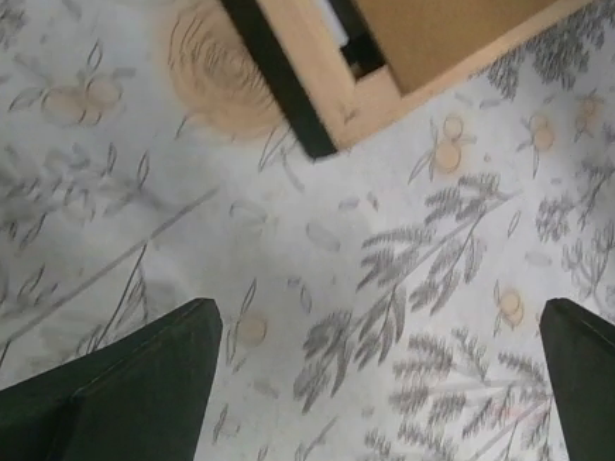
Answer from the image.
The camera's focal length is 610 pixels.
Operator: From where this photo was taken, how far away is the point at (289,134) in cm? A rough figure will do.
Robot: 19
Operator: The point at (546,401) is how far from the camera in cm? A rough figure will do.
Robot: 23
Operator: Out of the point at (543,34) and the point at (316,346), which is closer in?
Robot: point at (316,346)
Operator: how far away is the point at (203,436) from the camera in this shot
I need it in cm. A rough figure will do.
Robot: 17
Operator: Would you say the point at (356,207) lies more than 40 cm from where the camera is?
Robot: nope
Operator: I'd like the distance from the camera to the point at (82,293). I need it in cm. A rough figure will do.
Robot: 16
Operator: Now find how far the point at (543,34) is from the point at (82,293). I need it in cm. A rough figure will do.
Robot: 19
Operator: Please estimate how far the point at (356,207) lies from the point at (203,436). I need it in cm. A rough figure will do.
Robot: 8
